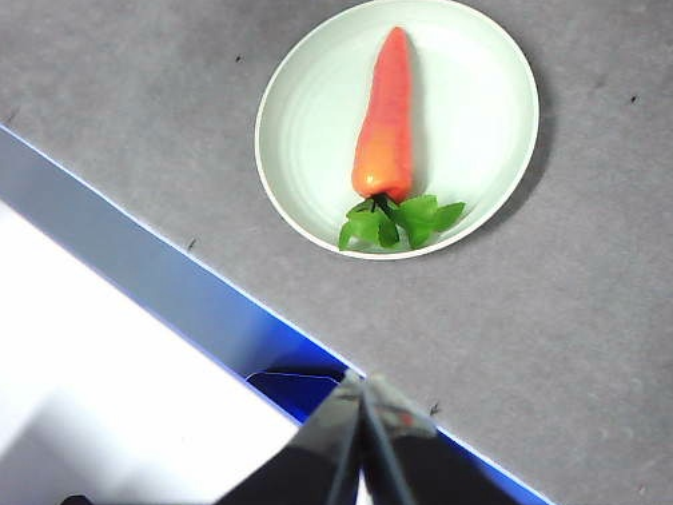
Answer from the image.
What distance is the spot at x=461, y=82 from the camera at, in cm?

In camera coordinates, the spot at x=461, y=82 has a depth of 44 cm.

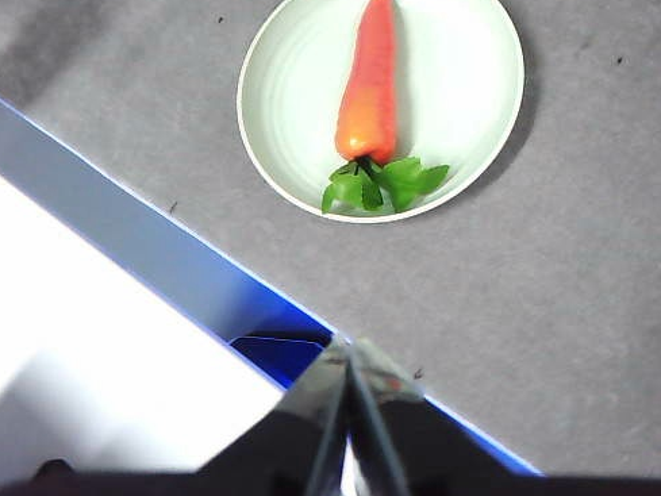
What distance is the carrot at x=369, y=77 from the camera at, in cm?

In camera coordinates, the carrot at x=369, y=77 has a depth of 41 cm.

